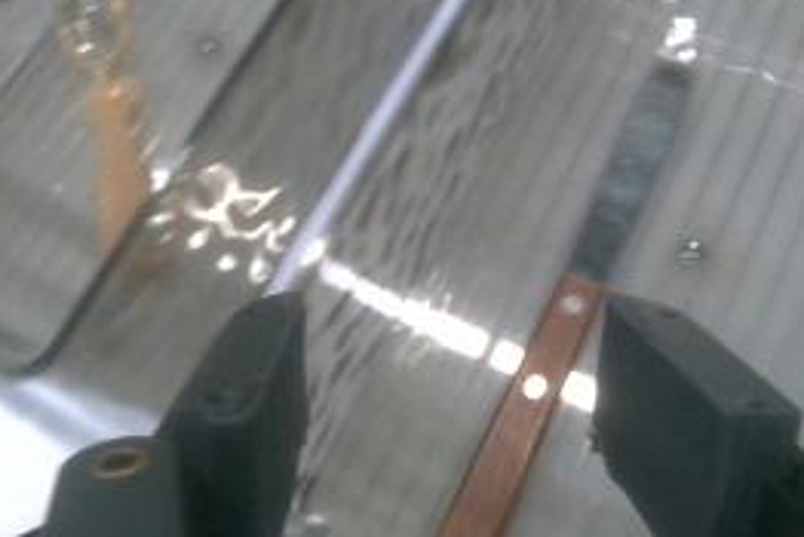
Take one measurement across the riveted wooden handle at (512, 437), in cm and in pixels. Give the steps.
Physical span ~ 1.4 cm
Edges: (491, 427), (535, 448)
Span in pixels = sqrt((535 - 491)**2 + (448 - 427)**2) = 49 px
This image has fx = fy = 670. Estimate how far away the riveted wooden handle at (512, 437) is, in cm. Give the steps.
Distance from the camera = focal length * physical span / span in pixels = 670 * 1.4 / 49 = 19.1 cm
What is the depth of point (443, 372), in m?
0.21
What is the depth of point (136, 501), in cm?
6.2
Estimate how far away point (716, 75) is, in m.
0.23
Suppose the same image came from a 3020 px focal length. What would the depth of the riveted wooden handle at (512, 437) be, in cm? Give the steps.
Distance from the camera = focal length * physical span / span in pixels = 3020 * 1.4 / 49 = 86.3 cm
